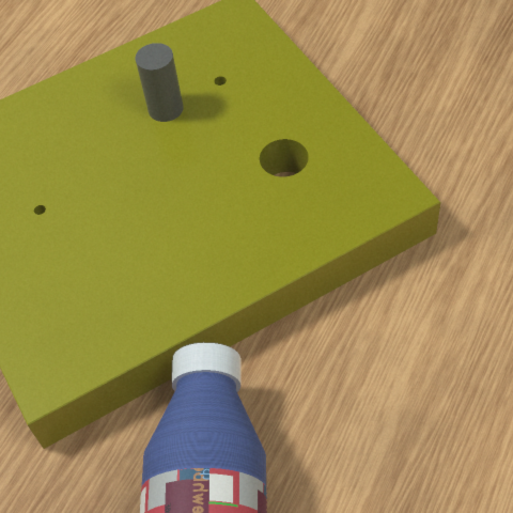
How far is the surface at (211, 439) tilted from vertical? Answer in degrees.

77 deg

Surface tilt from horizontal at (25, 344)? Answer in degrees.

0 deg

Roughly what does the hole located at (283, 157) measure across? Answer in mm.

25 mm

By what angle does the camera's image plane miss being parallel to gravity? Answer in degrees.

55 deg

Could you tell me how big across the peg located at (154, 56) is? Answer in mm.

19 mm

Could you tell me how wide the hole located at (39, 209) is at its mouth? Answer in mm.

6 mm

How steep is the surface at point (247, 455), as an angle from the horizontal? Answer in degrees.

50 deg

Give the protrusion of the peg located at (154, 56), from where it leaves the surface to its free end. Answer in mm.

38 mm

